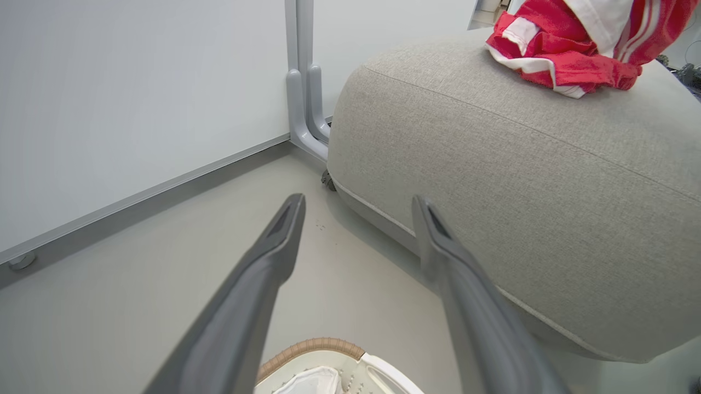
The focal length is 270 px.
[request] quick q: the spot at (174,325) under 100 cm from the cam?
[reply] Yes.
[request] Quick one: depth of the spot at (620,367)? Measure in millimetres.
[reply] ~401 mm.
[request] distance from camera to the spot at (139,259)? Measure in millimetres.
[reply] ~465 mm.
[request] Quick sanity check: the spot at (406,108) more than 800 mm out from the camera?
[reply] No.
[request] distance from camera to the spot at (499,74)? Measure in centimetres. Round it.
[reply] ~35 cm.
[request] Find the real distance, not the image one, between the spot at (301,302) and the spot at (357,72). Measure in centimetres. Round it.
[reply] ~39 cm.
